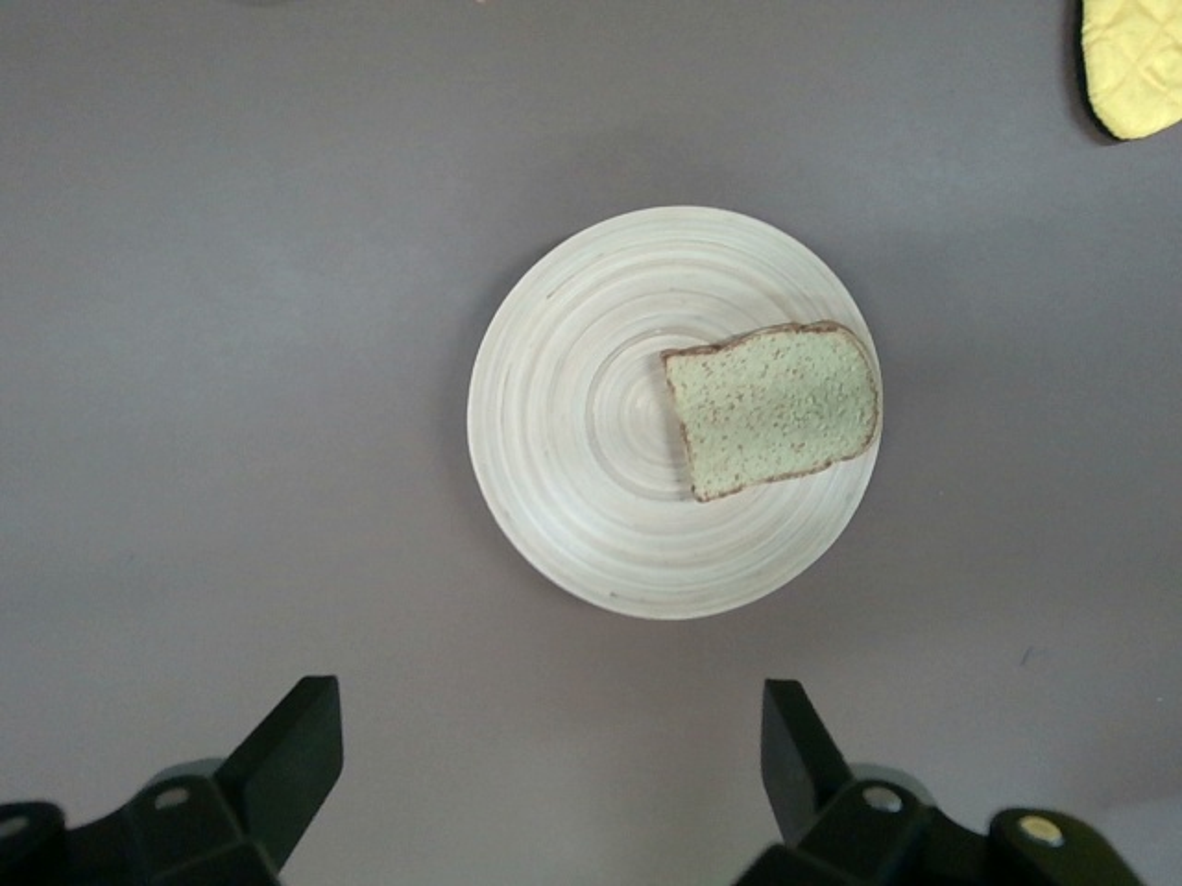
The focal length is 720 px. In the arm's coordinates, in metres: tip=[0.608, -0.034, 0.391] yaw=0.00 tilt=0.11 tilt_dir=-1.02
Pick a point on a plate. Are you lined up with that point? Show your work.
Plate: pixel (580, 466)
Going straight down, the gripper lands at: (553, 442)
Offset right in the image ≈ 0.020 m
Offset up in the image ≈ -0.019 m
Image right, in the arm's axes = (cos(yaw), sin(yaw)) = (cos(0.00), sin(0.00)) = (1.000, 0.000)
Image up, in the arm's axes = (-sin(yaw), cos(yaw)) = (0.000, 1.000)
Move = offset right * image right + offset up * image up = 0.020 * (1.000, 0.000) + (-0.019) * (0.000, 1.000) = (0.020, -0.019) m
Target = tip + move = (0.608, -0.034) + (0.020, -0.019) = (0.628, -0.053) m
Distance to move = sqrt(0.020^2 + (-0.019)^2) = 0.028 m
Lined up (within 0.02 m)? 0.028 >= 0.02, so no
